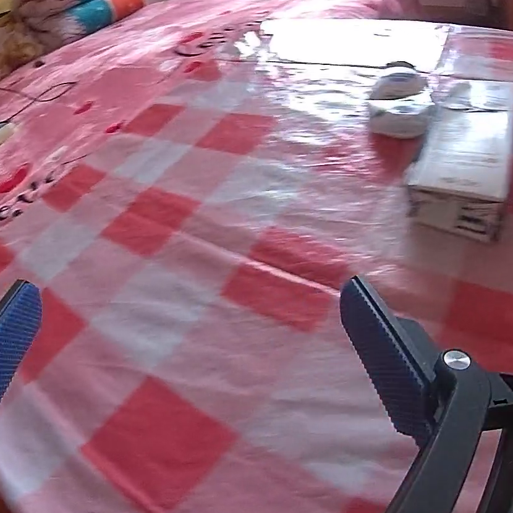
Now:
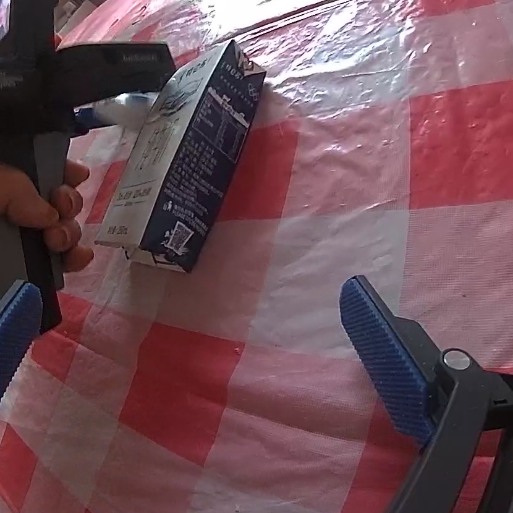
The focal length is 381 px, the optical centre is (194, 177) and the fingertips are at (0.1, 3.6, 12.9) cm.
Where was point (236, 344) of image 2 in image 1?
out of view
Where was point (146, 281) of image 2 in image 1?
[436, 242]
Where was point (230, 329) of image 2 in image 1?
out of view
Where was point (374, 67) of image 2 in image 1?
out of view
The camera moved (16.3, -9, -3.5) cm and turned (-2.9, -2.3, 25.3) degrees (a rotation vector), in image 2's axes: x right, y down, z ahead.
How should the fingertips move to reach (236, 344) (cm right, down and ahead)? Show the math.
Same point in image 1: out of view, so can't triangulate
Depth by eye ≈ 14.2 cm
Right of the camera ≈ 1.7 cm
Down from the camera ≈ 6.7 cm
Offset = (right, down, depth) - fingertips = (1.7, 6.7, 14.2) - (0.1, 3.6, 12.9) = (1.6, 3.1, 1.3) cm
Between the fingers? no
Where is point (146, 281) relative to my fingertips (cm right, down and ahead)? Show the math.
Same point in image 1: (436, 242)
Lens distortion: too large to triangulate
Depth by eye ≈ 19.8 cm
Right of the camera ≈ -2.6 cm
Down from the camera ≈ 5.6 cm
Offset = (right, down, depth) - fingertips = (-2.6, 5.6, 19.8) - (0.1, 3.6, 12.9) = (-2.7, 2.0, 6.9) cm
Between the fingers? no
